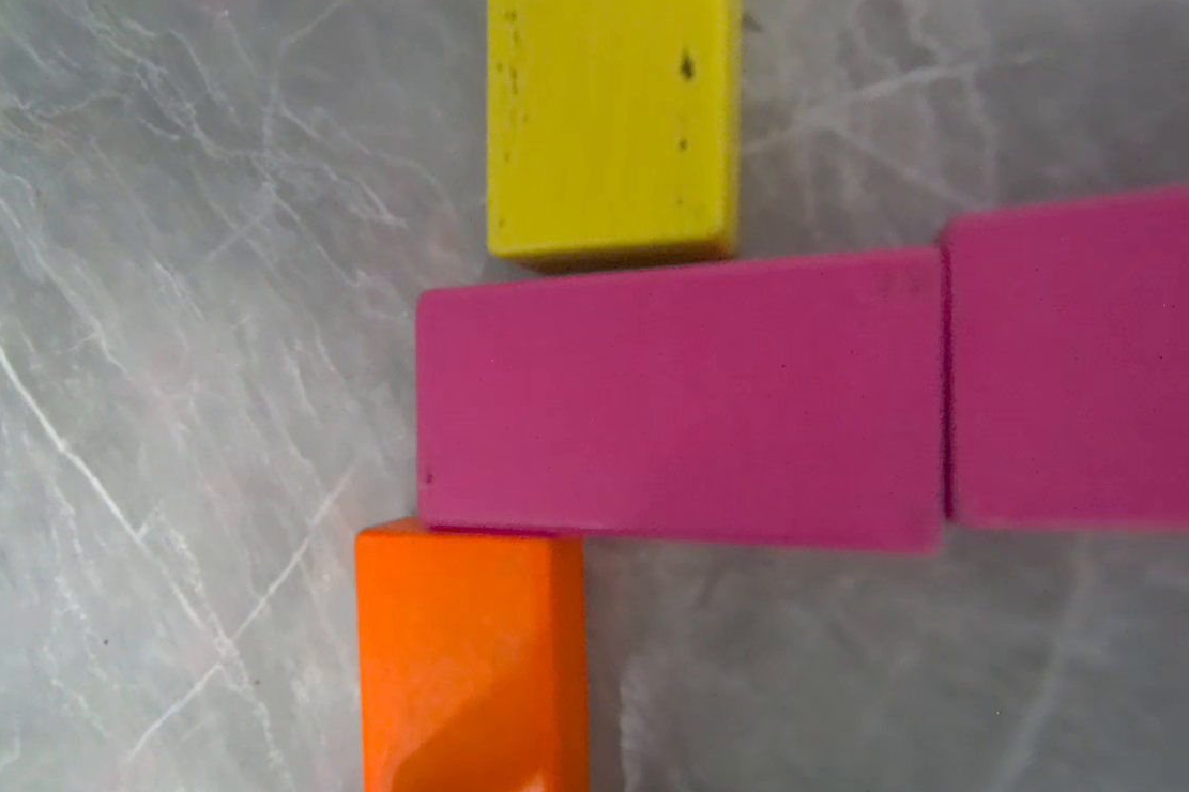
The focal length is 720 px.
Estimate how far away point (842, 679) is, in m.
0.079
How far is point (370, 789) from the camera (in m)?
0.088
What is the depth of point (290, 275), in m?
0.103
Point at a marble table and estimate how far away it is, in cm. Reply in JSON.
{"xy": [5, 492], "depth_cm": 12.8}
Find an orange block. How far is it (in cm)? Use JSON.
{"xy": [475, 693], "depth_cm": 8.1}
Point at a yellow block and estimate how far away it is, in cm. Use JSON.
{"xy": [611, 47], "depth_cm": 7.4}
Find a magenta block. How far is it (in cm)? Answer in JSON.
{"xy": [680, 404], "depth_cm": 7.0}
